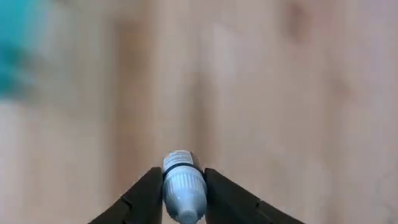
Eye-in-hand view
What's the horizontal offset of the food coloring bottle seen at (183,185) from the tool tip in this view? Give it in cm.
left by 0.4 centimetres
